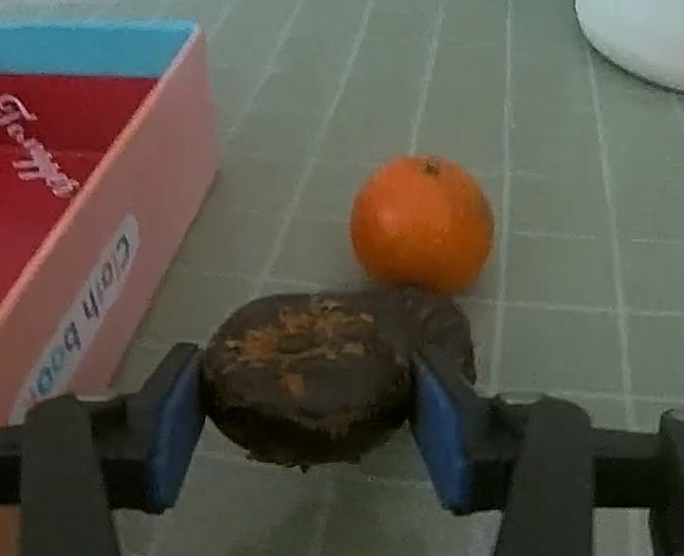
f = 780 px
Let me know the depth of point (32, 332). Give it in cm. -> Point (32, 332) sits about 16.7 cm away.
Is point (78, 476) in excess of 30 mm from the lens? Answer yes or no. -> Yes
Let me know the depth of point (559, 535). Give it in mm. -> The depth is 68 mm.
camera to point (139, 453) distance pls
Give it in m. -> 0.093 m, roughly.
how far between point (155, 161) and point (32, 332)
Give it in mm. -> Close to 78 mm.
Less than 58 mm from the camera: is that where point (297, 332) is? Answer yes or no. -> No
